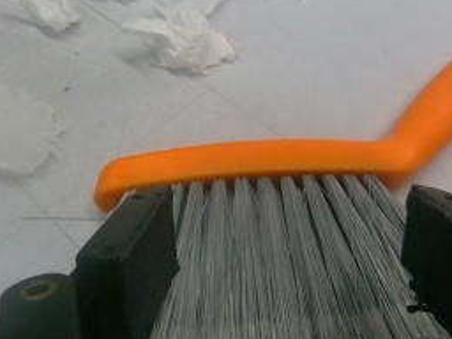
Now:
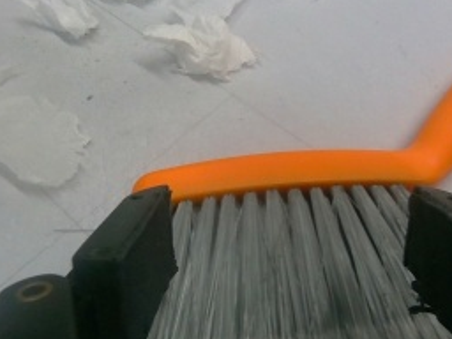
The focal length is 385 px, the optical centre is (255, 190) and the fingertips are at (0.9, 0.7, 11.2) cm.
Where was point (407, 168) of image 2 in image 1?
[381, 159]
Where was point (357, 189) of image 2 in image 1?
[329, 178]
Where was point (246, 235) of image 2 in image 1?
[212, 221]
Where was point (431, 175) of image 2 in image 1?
[406, 167]
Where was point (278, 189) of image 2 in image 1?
[247, 177]
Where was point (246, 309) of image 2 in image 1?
[208, 296]
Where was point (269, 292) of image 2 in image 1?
[232, 278]
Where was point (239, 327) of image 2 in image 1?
[199, 314]
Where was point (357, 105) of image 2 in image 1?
[336, 100]
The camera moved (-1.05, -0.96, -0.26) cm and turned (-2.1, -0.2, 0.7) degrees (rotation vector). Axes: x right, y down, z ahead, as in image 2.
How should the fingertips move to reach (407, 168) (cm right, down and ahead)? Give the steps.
In image 1: (381, 159)
Lens distortion: small
Corrected for the turn = (381, 159) rotated by (2.1, 0.2, -0.7) degrees = (382, 143)
Disparity in x = 382 - 407 = -25 px
Pixels from centre = 382 - 255 = 127 px
Depth = (focal length · move right - pixels from centre · move ahead) / disparity = (385 · (-1.05) - 127 · (-0.26)) / (-25) = (-404.25 - (-33.02)) / (-25) = -371.23 / (-25) = 14.8 cm
Right of the camera = (x - centre x) · depth / focal length = (407 - 255) · 14.8 / 385 = 5.8 cm
Down from the camera = (y - centre y) · depth / focal length = (168 - 190) · 14.8 / 385 = -0.8 cm
From the fingertips = (right, down, depth) - fingertips = (5.8, -0.8, 14.8) - (0.9, 0.7, 11.2) = (4.9, -1.5, 3.6) cm
Would the fingertips close on that exact spot? no
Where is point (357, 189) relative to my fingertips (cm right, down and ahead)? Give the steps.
In image 1: (329, 178)
Lens distortion: small
Corrected for the turn = (329, 178) rotated by (2.1, 0.2, -0.7) degrees = (330, 163)
Disparity in x = 330 - 357 = -27 px
Pixels from centre = 330 - 255 = 75 px
Depth = (focal length · move right - pixels from centre · move ahead) / disparity = (385 · (-1.05) - 75 · (-0.26)) / (-27) = (-404.25 - (-19.5)) / (-27) = -384.75 / (-27) = 14.2 cm
Right of the camera = (x - centre x) · depth / focal length = (357 - 255) · 14.2 / 385 = 3.8 cm
Down from the camera = (y - centre y) · depth / focal length = (189 - 190) · 14.2 / 385 = 0.0 cm
From the fingertips = (right, down, depth) - fingertips = (3.8, 0.0, 14.2) - (0.9, 0.7, 11.2) = (2.9, -0.7, 3.0) cm
Would the fingertips close on that exact spot? no
